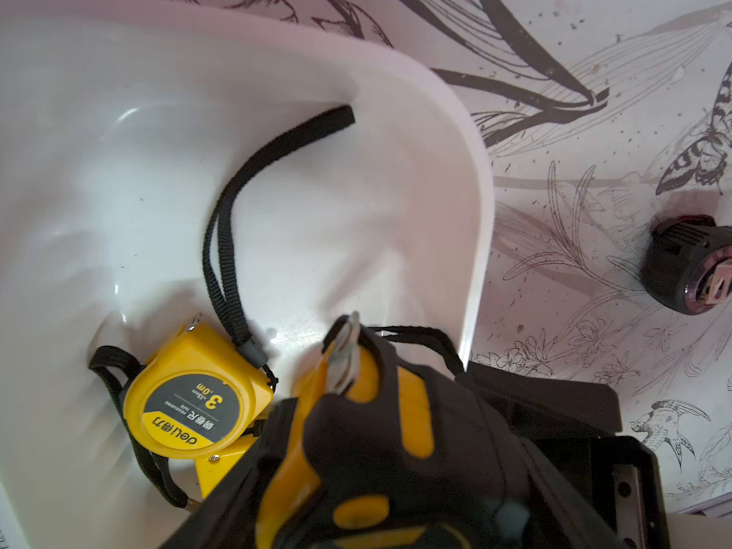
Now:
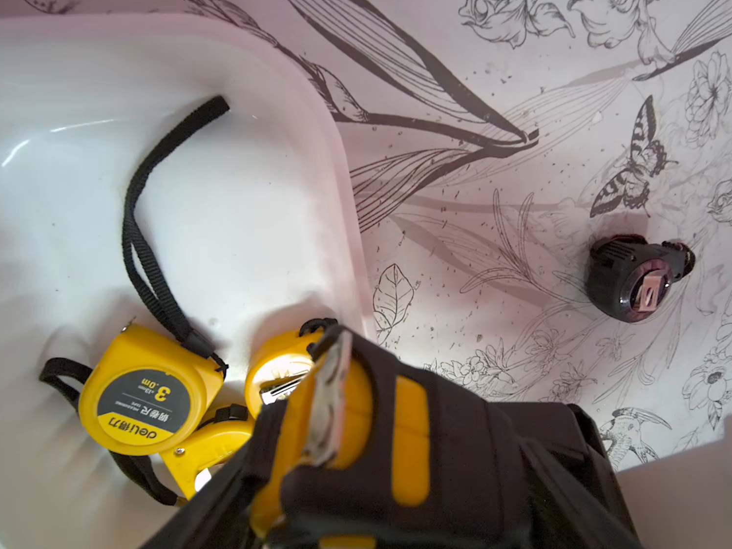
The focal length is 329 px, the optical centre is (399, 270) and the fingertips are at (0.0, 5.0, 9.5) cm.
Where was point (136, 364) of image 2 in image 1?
[195, 368]
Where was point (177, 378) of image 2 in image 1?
[232, 389]
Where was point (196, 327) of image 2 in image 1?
[254, 333]
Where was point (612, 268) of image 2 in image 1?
[678, 254]
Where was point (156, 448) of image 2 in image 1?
[192, 454]
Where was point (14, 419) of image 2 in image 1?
[57, 405]
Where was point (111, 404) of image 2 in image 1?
[159, 404]
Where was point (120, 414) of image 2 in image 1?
[166, 415]
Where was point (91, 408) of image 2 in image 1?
[139, 404]
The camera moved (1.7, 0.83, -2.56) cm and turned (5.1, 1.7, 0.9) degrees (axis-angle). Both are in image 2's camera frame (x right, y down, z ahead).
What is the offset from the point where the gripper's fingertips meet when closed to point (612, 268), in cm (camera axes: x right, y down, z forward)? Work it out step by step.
In image 1: (678, 254)
Lens distortion: small
Without the rotation = (678, 254) rotated by (-5.1, -1.7, -0.9) degrees = (661, 279)
Parallax in x = 661 - 612 = 49 px
Pixels from centre = 661 - 399 = 262 px
Depth = (focal length · move right - pixels from centre · move ahead) / parallax = (329 · 1.7 - 262 · (-2.56)) / 49 = (559.3 - (-670.72)) / 49 = 1230.02 / 49 = 25.1 cm
Right of the camera = (x - centre x) · depth / focal length = (612 - 399) · 25.1 / 329 = 16.3 cm
Down from the camera = (y - centre y) · depth / focal length = (268 - 270) · 25.1 / 329 = -0.2 cm
Offset = (right, down, depth) - fingertips = (16.3, -0.2, 25.1) - (0.0, 5.0, 9.5) = (16.3, -5.2, 15.6) cm
Between the fingers? no
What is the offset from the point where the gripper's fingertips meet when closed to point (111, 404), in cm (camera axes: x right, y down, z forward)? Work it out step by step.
In image 1: (159, 404)
Lens distortion: small
Without the rotation = (159, 404) rotated by (-5.1, -1.7, -0.9) degrees = (135, 447)
Parallax in y = 447 - 404 = 43 px
Pixels from centre = 447 - 270 = 177 px
Depth = (focal length · move down - pixels from centre · move ahead) / parallax = (329 · 0.83 - 177 · (-2.56)) / 43 = (273.07 - (-453.12)) / 43 = 726.19 / 43 = 16.9 cm
Right of the camera ≈ -14.9 cm
Down from the camera ≈ 6.5 cm
Offset = (right, down, depth) - fingertips = (-14.9, 6.5, 16.9) - (0.0, 5.0, 9.5) = (-14.9, 1.5, 7.4) cm
Between the fingers? no
